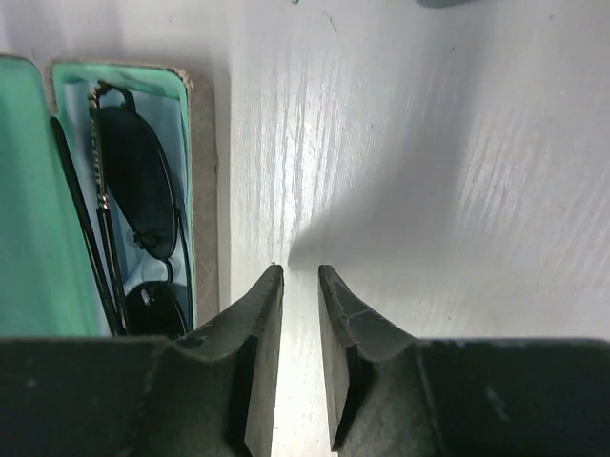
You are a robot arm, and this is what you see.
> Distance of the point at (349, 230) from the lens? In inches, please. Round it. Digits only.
6
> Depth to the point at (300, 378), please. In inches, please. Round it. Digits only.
7
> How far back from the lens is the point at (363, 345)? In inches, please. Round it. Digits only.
3
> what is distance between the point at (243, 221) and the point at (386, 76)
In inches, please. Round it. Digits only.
3
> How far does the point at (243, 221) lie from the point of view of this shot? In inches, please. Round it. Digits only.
6
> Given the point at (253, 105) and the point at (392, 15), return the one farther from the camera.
point at (253, 105)
